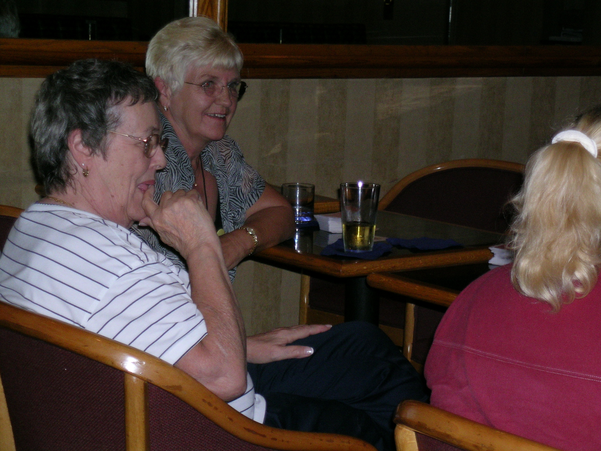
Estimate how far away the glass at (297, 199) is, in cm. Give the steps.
Edges: (298, 182), (298, 223)
True span ≈ 10.1 cm
Span in pixels = 223 − 182 = 41 px
Focal length ≈ 1650 px
Distance = focal length × true span ÷ span in pixels = 1650 × 10.1 ÷ 41 = 406.5 cm
